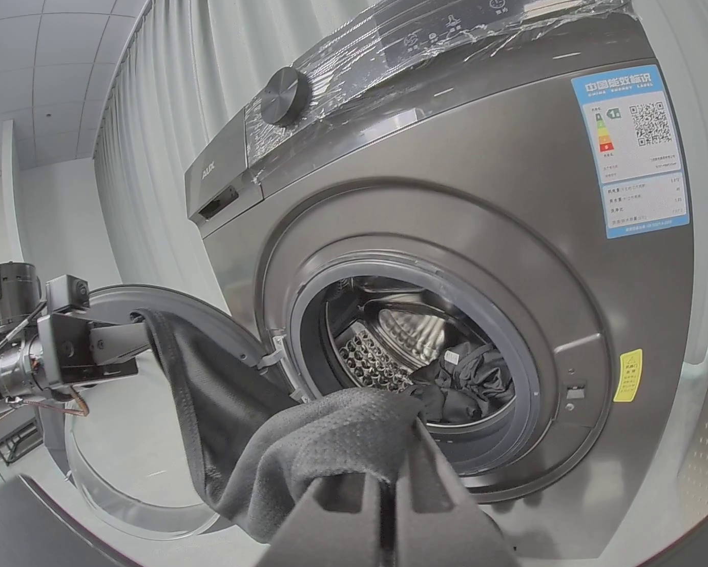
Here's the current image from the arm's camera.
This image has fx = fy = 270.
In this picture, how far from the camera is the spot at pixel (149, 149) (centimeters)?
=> Depth: 148 cm.
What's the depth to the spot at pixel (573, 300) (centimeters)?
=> Maybe 16 cm.
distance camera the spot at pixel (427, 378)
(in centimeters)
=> Roughly 53 cm.
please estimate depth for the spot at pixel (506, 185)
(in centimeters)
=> The depth is 16 cm.
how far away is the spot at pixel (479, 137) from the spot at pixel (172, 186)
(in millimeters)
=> That's roughly 1813 mm.
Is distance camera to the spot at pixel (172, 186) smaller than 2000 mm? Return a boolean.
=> true
